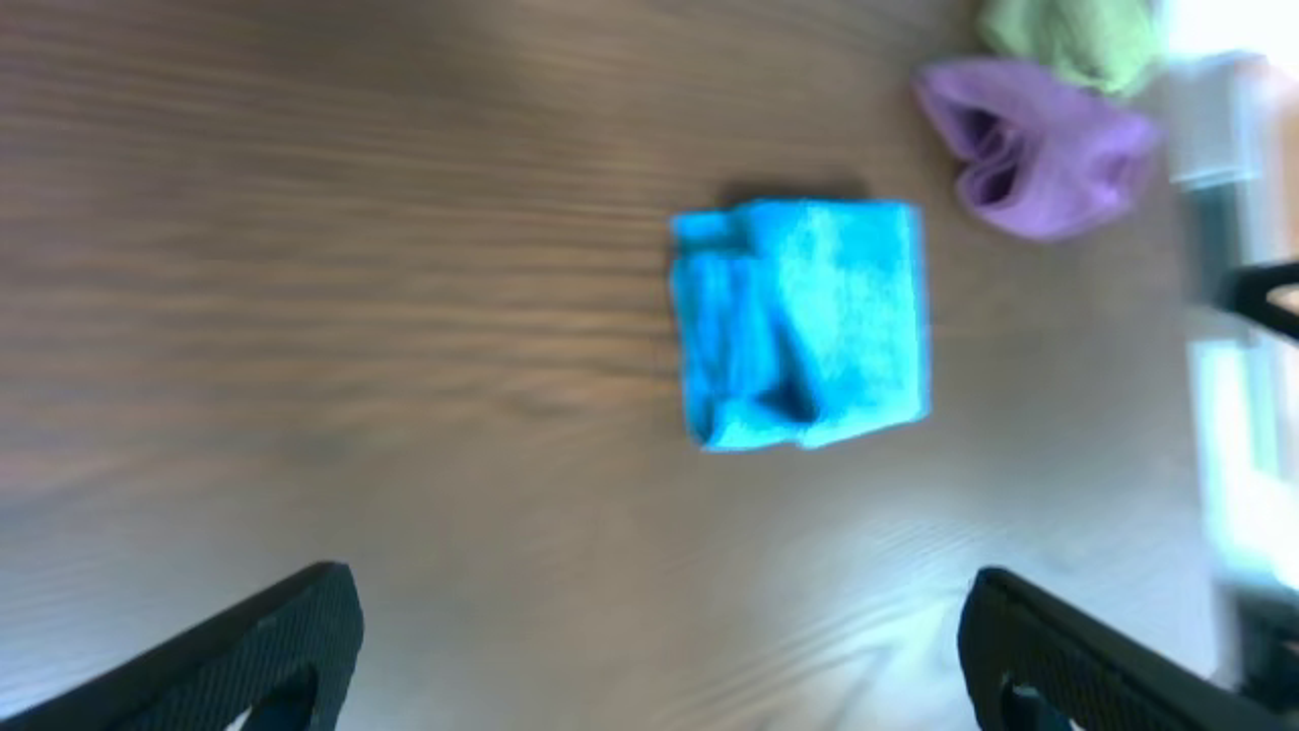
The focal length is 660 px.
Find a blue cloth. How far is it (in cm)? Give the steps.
Pixel: (796, 271)
Opposite edges: (795, 202), (806, 447)
Span in the image = √((806 - 795)² + (447 - 202)²) = 245 px
True span ≈ 12.1 cm
Distance = focal length · true span / span in the image = 660 · 12.1 / 245 = 32.6 cm
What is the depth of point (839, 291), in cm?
34.0
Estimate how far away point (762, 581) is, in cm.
35.0
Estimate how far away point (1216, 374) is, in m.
0.836
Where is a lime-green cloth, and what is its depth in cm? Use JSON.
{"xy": [1084, 37], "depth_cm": 51.8}
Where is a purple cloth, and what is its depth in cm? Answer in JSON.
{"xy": [1058, 149], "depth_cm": 48.3}
